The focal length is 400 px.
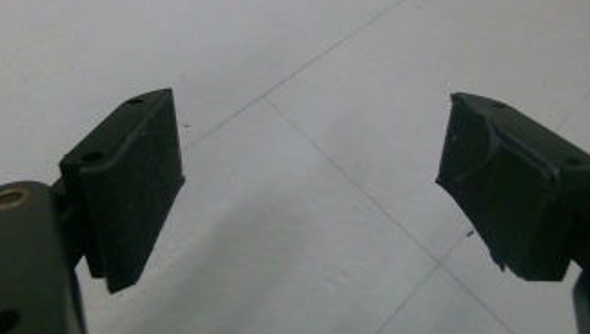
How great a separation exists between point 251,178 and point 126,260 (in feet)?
0.23

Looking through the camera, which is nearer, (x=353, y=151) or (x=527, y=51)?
(x=353, y=151)

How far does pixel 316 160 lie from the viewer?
0.15 meters

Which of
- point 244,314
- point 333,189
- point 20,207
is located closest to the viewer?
point 20,207

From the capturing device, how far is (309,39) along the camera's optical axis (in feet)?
0.59

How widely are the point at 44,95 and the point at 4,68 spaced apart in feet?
0.08

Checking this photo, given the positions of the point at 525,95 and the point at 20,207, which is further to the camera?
the point at 525,95

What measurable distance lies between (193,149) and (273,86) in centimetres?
4.3

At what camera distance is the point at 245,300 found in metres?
0.13

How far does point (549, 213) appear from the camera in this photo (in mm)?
74

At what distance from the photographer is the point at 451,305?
13.2 cm

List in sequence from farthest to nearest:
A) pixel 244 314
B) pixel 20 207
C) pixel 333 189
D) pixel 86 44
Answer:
1. pixel 86 44
2. pixel 333 189
3. pixel 244 314
4. pixel 20 207

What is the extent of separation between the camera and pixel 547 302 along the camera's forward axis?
0.442ft

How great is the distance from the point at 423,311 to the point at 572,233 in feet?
0.21

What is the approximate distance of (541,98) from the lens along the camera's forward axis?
17.2 cm

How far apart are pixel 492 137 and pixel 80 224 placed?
8.7 centimetres

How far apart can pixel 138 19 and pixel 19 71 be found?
55mm

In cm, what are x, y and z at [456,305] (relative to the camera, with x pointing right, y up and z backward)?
(5.3, -4.6, -13.2)

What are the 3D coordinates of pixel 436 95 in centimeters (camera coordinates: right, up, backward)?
(6.1, 3.1, -16.9)

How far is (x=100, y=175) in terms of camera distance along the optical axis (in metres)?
0.07

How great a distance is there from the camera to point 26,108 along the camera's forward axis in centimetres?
15.3

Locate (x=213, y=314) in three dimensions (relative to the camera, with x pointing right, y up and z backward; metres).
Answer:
(-0.026, -0.047, -0.125)

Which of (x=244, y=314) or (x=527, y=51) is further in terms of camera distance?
(x=527, y=51)
